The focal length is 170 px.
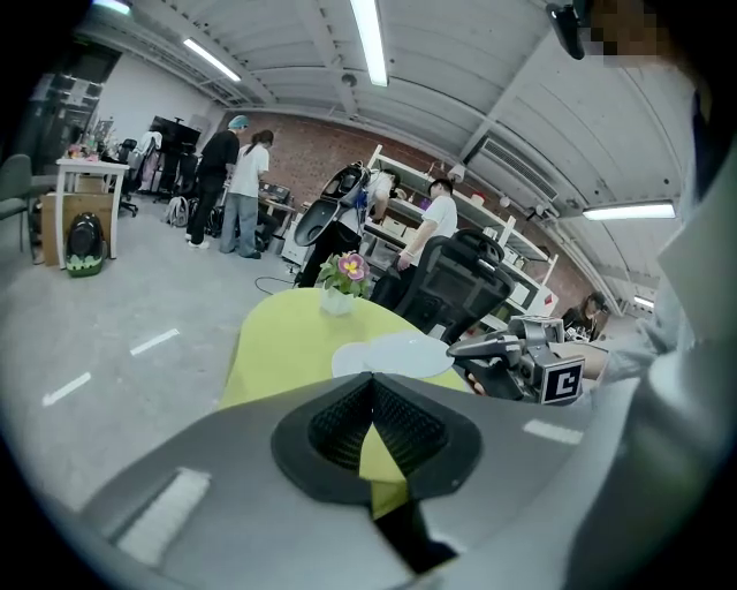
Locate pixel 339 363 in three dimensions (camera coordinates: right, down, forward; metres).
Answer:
(-0.048, 0.111, 0.251)

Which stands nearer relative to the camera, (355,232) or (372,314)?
(372,314)

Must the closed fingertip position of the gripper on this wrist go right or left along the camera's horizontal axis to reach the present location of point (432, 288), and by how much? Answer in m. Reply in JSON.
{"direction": "right", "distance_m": 0.281}

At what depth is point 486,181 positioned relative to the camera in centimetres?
212.9

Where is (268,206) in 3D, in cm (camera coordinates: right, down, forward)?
(-146.2, -120.7, 214.3)

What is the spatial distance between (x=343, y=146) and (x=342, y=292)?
10.280ft

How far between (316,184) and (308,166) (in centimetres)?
39.7

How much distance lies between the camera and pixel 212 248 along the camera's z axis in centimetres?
162.5

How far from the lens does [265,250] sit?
236.4 cm

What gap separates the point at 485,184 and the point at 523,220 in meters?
0.930

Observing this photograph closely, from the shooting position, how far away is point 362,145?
7.661 feet

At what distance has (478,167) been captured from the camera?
6.600 ft

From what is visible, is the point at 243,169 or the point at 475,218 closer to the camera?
the point at 243,169

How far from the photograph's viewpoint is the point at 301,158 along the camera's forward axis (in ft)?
8.060

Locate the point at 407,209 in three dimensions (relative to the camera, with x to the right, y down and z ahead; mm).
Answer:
(463, -1042, 2070)

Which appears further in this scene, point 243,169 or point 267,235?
point 267,235

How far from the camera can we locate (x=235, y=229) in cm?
173.2

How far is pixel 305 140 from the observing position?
237.1 cm

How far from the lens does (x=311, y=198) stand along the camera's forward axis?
2.601 meters

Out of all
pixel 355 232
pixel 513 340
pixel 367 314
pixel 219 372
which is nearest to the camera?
pixel 513 340

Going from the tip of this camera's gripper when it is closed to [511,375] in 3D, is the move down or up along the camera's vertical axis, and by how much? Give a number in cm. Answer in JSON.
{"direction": "down", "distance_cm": 5.7}

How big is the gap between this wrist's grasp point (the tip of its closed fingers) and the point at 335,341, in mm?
221

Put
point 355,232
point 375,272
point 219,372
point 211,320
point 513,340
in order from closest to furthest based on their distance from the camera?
point 513,340 → point 219,372 → point 211,320 → point 355,232 → point 375,272

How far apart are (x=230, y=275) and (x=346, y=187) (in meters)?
1.340

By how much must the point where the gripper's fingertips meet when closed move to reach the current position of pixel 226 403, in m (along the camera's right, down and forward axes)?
(-0.200, 0.097, 0.056)

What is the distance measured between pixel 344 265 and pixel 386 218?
6.551ft

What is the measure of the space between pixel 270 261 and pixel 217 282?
984 mm
